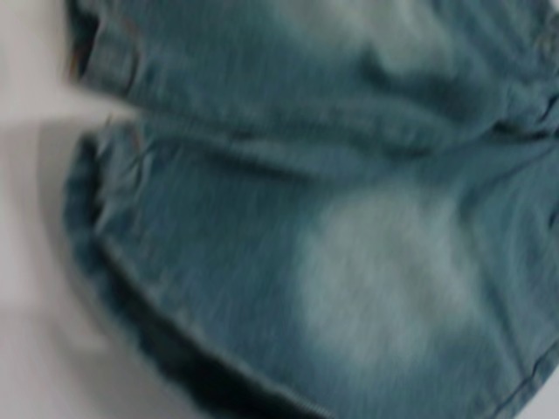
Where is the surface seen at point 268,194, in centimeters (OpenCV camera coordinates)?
(-0.2, -0.7, 22.6)

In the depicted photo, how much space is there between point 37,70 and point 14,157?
0.03 m

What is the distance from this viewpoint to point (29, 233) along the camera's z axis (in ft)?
0.54

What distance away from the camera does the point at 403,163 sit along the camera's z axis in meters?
0.27

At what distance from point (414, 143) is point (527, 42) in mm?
269

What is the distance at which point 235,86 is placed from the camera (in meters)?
0.23

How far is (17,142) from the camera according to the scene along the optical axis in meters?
0.17

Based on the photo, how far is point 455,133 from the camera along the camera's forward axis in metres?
0.28

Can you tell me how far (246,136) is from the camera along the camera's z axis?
21.8cm

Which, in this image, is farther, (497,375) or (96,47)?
(497,375)

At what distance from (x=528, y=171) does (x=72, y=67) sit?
325mm

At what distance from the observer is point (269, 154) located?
197mm

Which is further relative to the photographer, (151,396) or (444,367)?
(444,367)

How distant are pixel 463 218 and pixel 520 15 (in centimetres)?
23.7

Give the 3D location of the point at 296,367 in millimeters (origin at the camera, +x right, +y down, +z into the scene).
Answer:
(9, 64, 219)

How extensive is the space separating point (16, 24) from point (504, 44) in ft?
1.20

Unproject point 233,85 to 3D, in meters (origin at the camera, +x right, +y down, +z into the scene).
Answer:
(-0.017, -0.054, 0.230)

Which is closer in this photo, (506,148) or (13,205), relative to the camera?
(13,205)

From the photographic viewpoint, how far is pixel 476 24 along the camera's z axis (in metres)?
0.40

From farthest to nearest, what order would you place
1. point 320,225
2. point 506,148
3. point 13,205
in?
point 506,148, point 320,225, point 13,205

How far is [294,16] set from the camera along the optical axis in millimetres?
263

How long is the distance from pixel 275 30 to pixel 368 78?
0.06 meters

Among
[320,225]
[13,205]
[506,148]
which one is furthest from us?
[506,148]
